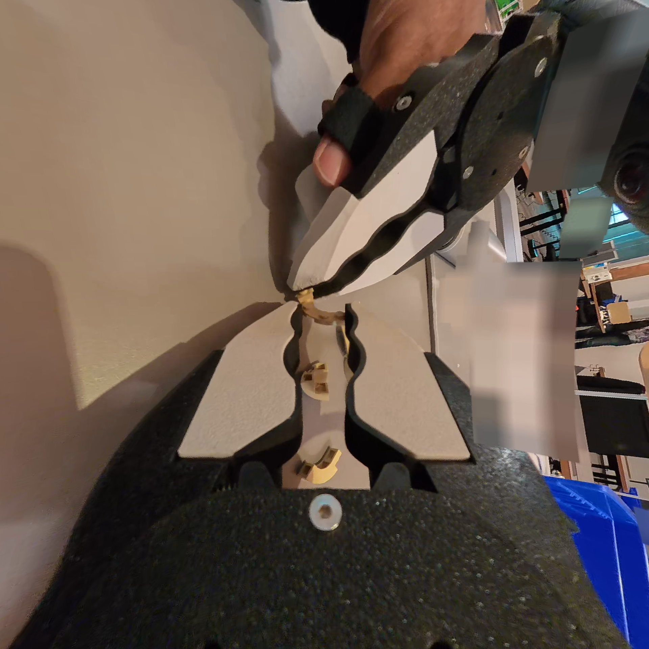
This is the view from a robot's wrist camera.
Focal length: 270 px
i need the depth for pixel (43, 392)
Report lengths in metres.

around 0.086 m

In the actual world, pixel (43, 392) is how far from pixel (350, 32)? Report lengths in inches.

around 8.7 in

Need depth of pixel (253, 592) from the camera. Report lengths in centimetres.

around 4.1 cm

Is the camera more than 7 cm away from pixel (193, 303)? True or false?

true

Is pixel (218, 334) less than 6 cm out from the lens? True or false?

false

